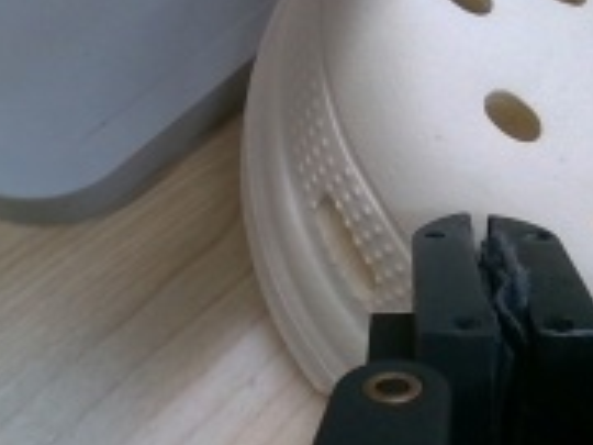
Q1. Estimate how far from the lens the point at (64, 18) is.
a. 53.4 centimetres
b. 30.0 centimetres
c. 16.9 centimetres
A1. c. 16.9 centimetres

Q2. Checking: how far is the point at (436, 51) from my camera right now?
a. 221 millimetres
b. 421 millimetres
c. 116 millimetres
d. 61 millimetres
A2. c. 116 millimetres

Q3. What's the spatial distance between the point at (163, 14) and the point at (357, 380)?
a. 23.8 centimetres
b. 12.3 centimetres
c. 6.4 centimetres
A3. b. 12.3 centimetres

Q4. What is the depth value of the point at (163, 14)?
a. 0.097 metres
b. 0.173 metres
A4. b. 0.173 metres

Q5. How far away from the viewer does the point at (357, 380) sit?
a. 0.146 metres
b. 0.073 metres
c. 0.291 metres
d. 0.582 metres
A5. b. 0.073 metres

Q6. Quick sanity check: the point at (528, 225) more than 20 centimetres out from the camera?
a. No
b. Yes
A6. a. No

